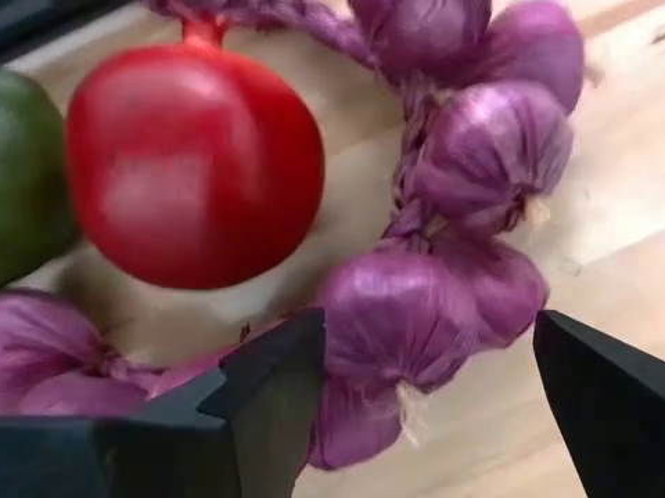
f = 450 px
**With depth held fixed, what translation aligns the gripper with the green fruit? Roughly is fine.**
left 140 millimetres, then up 30 millimetres

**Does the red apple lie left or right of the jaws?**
left

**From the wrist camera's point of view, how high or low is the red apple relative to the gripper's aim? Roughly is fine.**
up 37 millimetres

